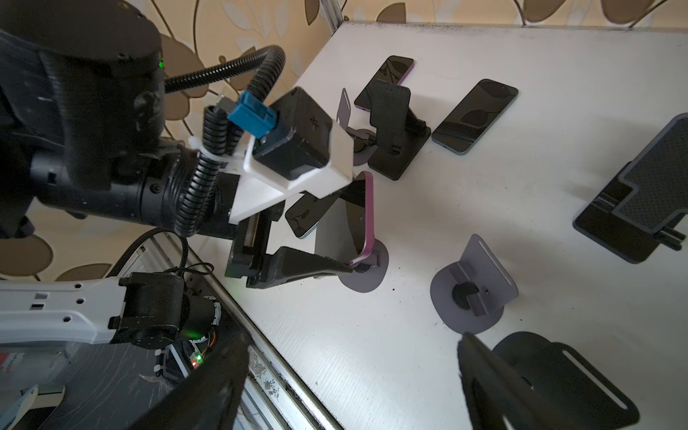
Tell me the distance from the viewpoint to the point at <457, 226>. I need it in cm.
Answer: Seen from the camera, the point at <457, 226> lies at a depth of 35.7 centimeters.
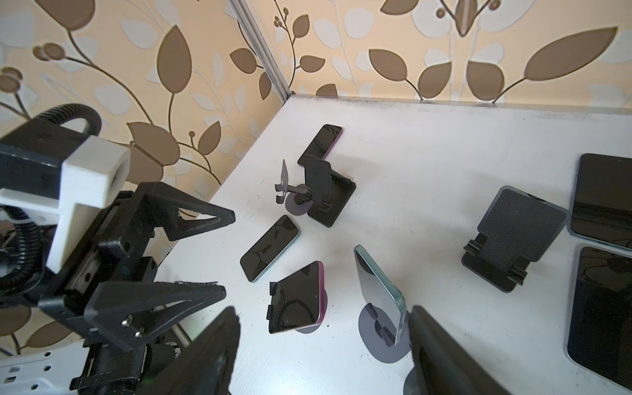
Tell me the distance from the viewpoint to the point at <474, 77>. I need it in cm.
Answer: Seen from the camera, the point at <474, 77> lies at a depth of 50.1 centimeters.
